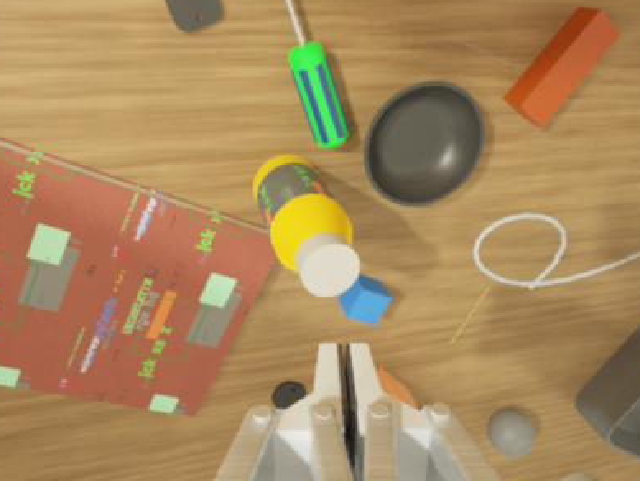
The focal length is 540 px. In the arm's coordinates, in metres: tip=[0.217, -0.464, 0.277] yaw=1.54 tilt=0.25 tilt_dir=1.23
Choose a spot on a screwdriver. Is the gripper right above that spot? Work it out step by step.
Screwdriver: pixel (313, 76)
Where the gripper would land: (250, 155)
Error right in the image ≈ 0.036 m
Error up in the image ≈ 0.053 m
Image right, in the arm's axes = (cos(yaw), sin(yaw)) = (cos(1.54), sin(1.54)) = (0.031, 1.000)
Image up, in the arm's axes = (-sin(yaw), cos(yaw)) = (-1.000, 0.031)
Move = error right · image right + error up · image up = 0.036 · (0.031, 1.000) + 0.053 · (-1.000, 0.031) = (-0.052, 0.038) m
Goal = tip + move = (0.217, -0.464) + (-0.052, 0.038) = (0.165, -0.426) m
Distance to move = √((-0.052)² + 0.038²) = 0.064 m
Lined up (within 0.02 m)? 0.064 ≥ 0.02, so no
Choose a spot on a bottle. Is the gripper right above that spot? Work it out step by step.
Bottle: pixel (306, 224)
Where the gripper would land: (250, 155)
Error right in the image ≈ 0.016 m
Error up in the image ≈ -0.008 m
Image right, in the arm's axes = (cos(yaw), sin(yaw)) = (cos(1.54), sin(1.54)) = (0.031, 1.000)
Image up, in the arm's axes = (-sin(yaw), cos(yaw)) = (-1.000, 0.031)
Move = error right · image right + error up · image up = 0.016 · (0.031, 1.000) + (-0.008) · (-1.000, 0.031) = (0.008, 0.016) m
Goal = tip + move = (0.217, -0.464) + (0.008, 0.016) = (0.225, -0.448) m
Distance to move = √(0.008² + 0.016²) = 0.018 m
Lined up (within 0.02 m)? 0.018 < 0.02, so yes
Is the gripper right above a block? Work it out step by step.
Block: pixel (366, 300)
Where the gripper would land: (250, 155)
Error right in the image ≈ 0.075 m
Error up in the image ≈ -0.107 m
Image right, in the arm's axes = (cos(yaw), sin(yaw)) = (cos(1.54), sin(1.54)) = (0.031, 1.000)
Image up, in the arm's axes = (-sin(yaw), cos(yaw)) = (-1.000, 0.031)
Move = error right · image right + error up · image up = 0.075 · (0.031, 1.000) + (-0.107) · (-1.000, 0.031) = (0.109, 0.072) m
Goal = tip + move = (0.217, -0.464) + (0.109, 0.072) = (0.326, -0.392) m
Distance to move = √(0.109² + 0.072²) = 0.131 m
Lined up (within 0.02 m)? 0.131 ≥ 0.02, so no
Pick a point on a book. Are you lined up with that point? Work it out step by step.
Book: pixel (28, 269)
Where the gripper would land: (250, 155)
Error right in the image ≈ -0.139 m
Error up in the image ≈ -0.055 m
Image right, in the arm's axes = (cos(yaw), sin(yaw)) = (cos(1.54), sin(1.54)) = (0.031, 1.000)
Image up, in the arm's axes = (-sin(yaw), cos(yaw)) = (-1.000, 0.031)
Move = error right · image right + error up · image up = -0.139 · (0.031, 1.000) + (-0.055) · (-1.000, 0.031) = (0.051, -0.141) m
Goal = tip + move = (0.217, -0.464) + (0.051, -0.141) = (0.268, -0.605) m
Distance to move = √(0.051² + (-0.141)²) = 0.150 m
Lined up (within 0.02 m)? 0.150 ≥ 0.02, so no
